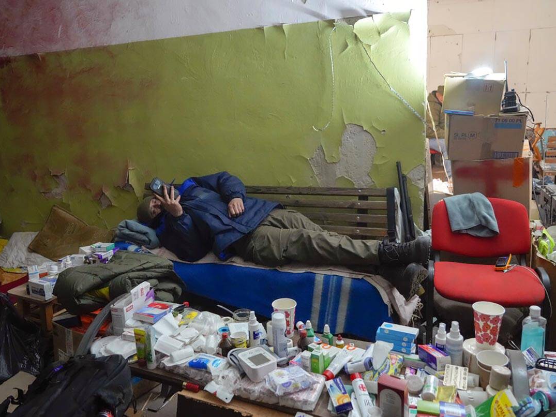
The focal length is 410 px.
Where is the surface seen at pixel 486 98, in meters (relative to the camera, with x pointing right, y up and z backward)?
(1.31, 0.69, -2.58)

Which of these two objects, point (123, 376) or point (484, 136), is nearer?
point (123, 376)

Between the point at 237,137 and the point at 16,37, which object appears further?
the point at 16,37

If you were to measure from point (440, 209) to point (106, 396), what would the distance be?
201 cm

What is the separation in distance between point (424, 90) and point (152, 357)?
2.34m

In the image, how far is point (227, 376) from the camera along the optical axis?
1408mm

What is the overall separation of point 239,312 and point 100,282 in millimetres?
831

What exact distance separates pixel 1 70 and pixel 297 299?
3.83 meters

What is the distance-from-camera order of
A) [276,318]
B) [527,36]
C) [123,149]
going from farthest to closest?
[527,36] → [123,149] → [276,318]

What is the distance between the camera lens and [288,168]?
3142 millimetres

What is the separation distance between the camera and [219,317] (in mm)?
1796

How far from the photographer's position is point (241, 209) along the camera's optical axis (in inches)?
109

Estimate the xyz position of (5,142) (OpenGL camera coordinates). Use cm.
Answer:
(-281, 68, -414)

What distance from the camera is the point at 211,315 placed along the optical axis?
1799mm

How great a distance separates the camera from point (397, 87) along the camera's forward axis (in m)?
2.80

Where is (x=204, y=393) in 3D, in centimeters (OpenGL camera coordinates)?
(-25, -63, -139)

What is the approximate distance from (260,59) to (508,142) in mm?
1791

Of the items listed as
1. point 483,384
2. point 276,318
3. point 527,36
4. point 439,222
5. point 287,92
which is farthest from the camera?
point 527,36

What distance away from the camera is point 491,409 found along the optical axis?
114cm

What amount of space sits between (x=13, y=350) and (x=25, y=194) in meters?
2.50

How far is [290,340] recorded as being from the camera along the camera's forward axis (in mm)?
1579

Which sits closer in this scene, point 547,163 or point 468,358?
point 468,358

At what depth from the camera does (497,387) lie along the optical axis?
1225mm
